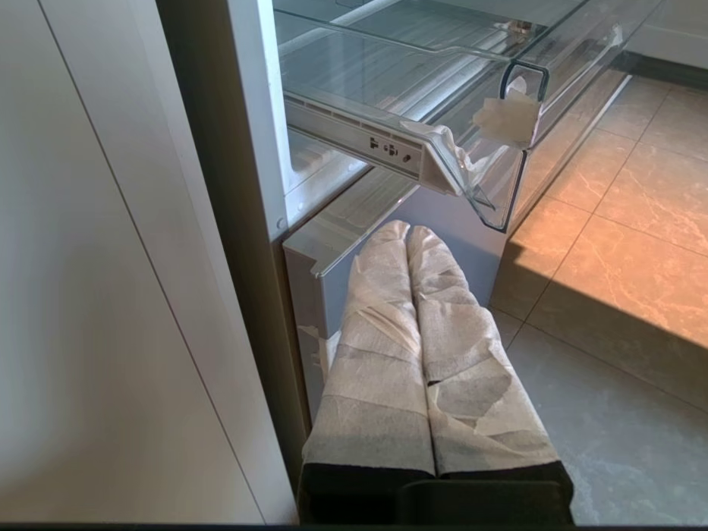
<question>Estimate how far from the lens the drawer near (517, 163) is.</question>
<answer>approx. 37.0 cm</answer>
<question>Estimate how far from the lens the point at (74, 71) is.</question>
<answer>approx. 28.3 cm</answer>
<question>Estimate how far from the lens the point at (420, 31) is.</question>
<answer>approx. 67.0 cm</answer>
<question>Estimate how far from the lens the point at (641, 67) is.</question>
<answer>approx. 68.5 cm</answer>
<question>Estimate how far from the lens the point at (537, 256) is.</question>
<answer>approx. 158.0 cm</answer>
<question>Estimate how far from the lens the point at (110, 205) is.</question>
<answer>approx. 34.0 cm</answer>
